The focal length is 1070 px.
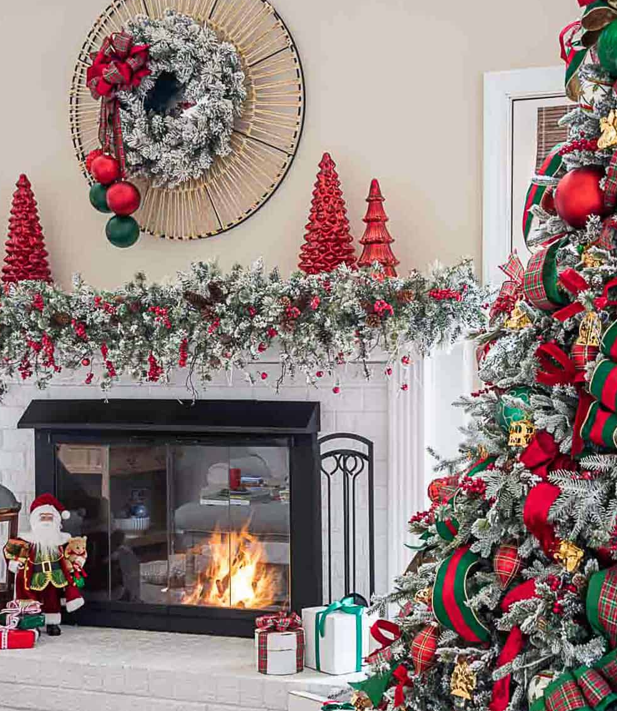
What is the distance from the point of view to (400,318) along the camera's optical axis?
323cm

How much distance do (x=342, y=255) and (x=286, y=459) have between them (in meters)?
0.75

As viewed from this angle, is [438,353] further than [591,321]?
Yes

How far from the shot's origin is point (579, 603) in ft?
5.74

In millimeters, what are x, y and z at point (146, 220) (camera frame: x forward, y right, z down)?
(3792, -575, -479)

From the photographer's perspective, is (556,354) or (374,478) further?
(374,478)

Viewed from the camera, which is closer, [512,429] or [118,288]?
[512,429]

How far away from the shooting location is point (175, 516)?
383 cm

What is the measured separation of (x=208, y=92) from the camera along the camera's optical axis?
11.8 ft

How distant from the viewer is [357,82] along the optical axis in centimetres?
352

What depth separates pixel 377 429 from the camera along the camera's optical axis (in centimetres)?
360

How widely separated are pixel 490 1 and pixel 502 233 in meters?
0.73

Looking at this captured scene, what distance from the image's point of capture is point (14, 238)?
382cm

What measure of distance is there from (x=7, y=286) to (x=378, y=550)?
1589mm

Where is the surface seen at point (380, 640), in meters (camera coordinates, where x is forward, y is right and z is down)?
(2.09, 0.14, 0.56)

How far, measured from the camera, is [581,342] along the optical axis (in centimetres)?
176

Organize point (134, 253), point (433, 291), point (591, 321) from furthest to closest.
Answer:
point (134, 253)
point (433, 291)
point (591, 321)

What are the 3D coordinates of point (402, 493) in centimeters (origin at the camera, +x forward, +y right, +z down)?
(352, 31, 46)

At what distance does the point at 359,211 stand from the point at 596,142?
173 centimetres

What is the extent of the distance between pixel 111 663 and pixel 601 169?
2.43 meters

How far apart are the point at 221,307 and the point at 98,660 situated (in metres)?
1.25

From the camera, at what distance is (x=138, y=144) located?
3.67 m

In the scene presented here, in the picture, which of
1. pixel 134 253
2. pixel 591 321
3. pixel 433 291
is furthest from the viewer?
pixel 134 253
